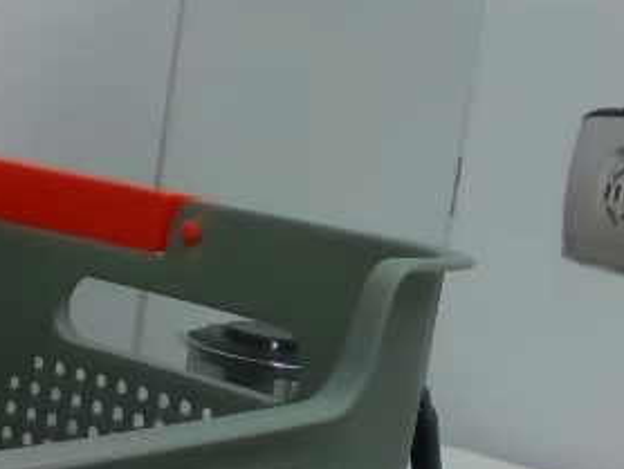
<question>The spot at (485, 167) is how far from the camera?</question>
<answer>100.0 cm.</answer>
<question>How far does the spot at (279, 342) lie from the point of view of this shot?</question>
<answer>Maybe 63.7 cm.</answer>
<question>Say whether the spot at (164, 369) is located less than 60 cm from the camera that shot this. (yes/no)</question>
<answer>yes</answer>
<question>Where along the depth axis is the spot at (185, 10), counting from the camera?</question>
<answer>68.6 cm.</answer>
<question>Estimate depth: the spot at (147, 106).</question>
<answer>I'd estimate 67.5 cm.</answer>
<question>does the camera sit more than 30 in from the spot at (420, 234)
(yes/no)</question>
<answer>yes</answer>
